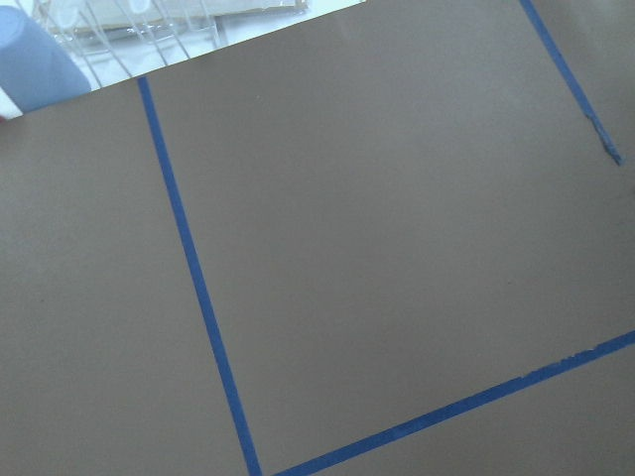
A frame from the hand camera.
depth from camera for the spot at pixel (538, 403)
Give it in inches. Its depth is about 15.1in.
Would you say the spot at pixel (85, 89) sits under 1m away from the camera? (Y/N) Y
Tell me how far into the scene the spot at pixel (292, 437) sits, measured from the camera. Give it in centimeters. Roughly 38.2cm from the viewpoint.
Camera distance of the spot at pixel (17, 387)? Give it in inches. It's 15.7in away.
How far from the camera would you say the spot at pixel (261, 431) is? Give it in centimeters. It's 38.4cm away.
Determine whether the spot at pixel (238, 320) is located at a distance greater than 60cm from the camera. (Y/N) N
